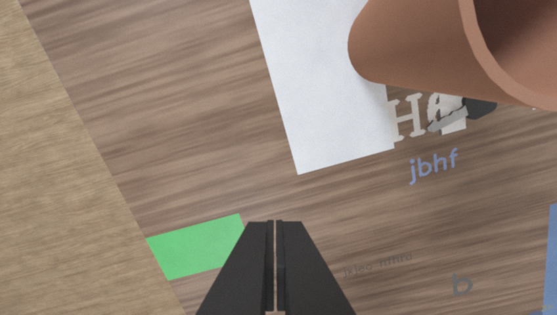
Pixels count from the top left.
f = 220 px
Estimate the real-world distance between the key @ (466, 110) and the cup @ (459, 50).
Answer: Roughly 135 millimeters
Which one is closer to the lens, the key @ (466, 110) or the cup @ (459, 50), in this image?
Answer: The cup
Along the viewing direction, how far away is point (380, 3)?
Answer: Roughly 88 millimeters
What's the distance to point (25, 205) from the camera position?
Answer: Roughly 832 millimeters
